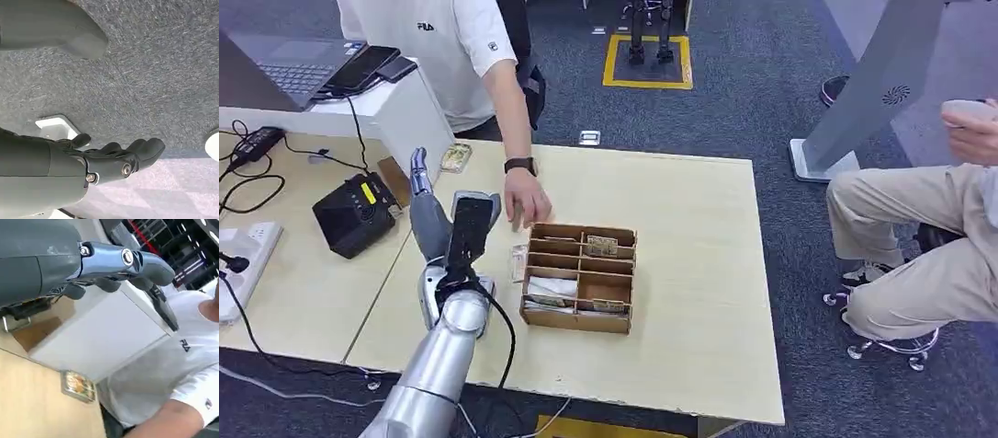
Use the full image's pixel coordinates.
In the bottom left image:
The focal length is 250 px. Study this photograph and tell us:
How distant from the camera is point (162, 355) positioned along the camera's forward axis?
65.8cm

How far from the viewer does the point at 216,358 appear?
0.598m

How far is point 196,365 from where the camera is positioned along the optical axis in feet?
1.997

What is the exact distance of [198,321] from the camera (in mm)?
657

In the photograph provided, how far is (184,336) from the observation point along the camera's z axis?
25.59 inches

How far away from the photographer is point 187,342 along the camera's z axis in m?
0.638

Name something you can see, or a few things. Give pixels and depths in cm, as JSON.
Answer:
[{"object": "white shirt", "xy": [206, 361], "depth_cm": 60.3}]
